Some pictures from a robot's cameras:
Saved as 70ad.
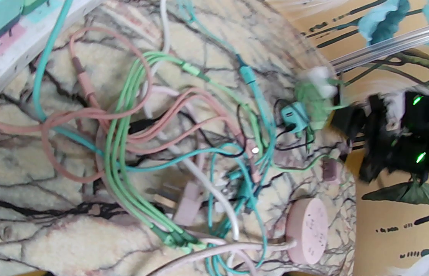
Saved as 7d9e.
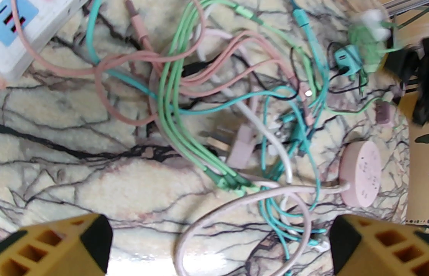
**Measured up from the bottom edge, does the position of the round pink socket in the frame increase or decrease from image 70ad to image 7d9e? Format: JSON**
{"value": "increase"}

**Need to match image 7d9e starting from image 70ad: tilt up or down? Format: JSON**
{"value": "down"}

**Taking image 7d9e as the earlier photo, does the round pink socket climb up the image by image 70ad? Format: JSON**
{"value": "no"}

